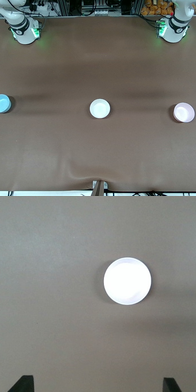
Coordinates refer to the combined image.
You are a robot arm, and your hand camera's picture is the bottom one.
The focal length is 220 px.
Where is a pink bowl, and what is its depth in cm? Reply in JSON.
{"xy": [127, 281], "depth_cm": 59.4}
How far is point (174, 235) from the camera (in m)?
0.575
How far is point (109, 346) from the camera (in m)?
0.629
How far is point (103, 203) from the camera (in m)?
0.560
